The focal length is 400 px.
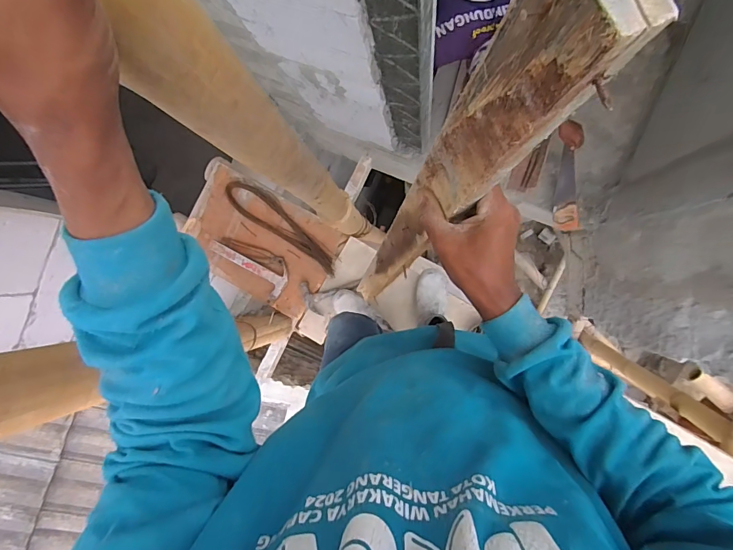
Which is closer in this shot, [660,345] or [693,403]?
[660,345]

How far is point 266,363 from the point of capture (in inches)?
56.70

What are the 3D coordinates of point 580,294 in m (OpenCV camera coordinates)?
(1.135, 0.104, 2.144)

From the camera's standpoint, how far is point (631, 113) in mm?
1823

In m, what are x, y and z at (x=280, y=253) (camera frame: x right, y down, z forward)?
(-0.282, -0.069, 1.325)

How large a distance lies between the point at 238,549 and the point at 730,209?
143.9 centimetres

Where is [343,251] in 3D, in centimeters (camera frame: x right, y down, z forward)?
(-7.3, -7.5, 130.4)

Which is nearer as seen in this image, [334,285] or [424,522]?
[424,522]

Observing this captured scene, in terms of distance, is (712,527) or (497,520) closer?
(497,520)

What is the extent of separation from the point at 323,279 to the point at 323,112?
3.023ft

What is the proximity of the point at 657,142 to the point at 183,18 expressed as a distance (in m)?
1.92

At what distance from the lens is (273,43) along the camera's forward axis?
4.227ft

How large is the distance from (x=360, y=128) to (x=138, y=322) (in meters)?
1.74

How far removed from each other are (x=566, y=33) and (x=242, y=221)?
125.5 centimetres

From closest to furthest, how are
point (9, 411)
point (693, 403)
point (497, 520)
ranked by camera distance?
point (497, 520) < point (9, 411) < point (693, 403)

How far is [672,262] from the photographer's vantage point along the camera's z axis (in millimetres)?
1357

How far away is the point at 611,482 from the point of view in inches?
12.42

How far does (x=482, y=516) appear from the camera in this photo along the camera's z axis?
22.7 centimetres

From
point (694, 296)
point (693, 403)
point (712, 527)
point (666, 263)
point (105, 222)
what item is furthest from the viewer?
point (693, 403)

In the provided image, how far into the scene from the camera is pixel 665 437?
0.32m

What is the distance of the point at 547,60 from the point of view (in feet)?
0.60

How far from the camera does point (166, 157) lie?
2.53m
